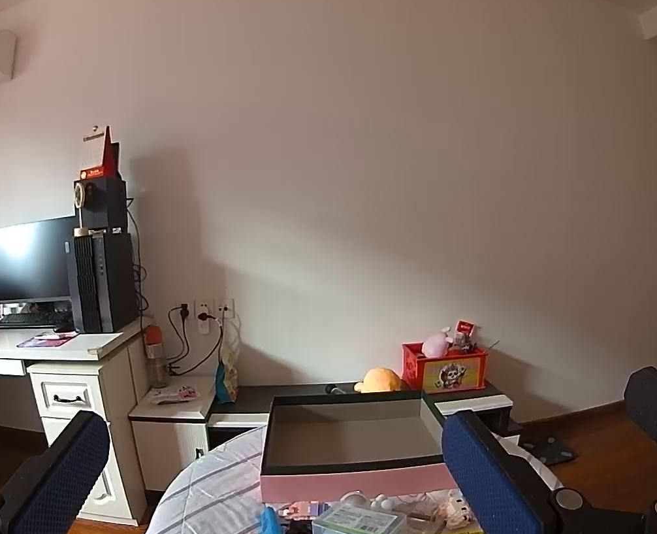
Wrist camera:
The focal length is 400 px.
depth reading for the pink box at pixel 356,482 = 0.46 m
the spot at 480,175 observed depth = 1.75 m
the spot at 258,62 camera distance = 1.62 m
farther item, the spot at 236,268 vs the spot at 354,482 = the spot at 236,268
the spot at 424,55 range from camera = 1.70 m
